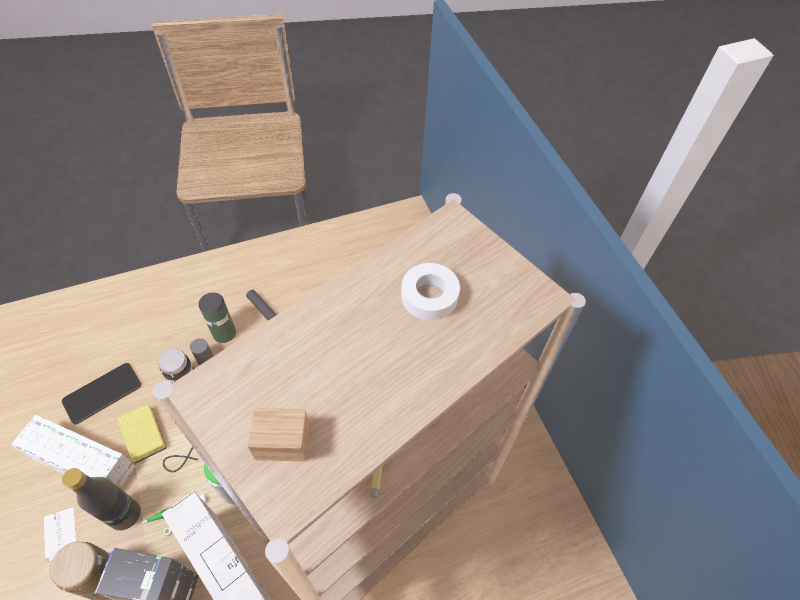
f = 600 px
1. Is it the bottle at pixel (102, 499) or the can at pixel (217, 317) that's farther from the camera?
The can
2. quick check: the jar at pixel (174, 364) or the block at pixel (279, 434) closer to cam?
The block
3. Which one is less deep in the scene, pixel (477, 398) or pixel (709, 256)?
Pixel (477, 398)
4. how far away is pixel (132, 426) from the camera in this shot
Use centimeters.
121 cm
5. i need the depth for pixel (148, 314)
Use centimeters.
139 cm
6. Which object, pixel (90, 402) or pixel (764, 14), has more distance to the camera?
Pixel (764, 14)
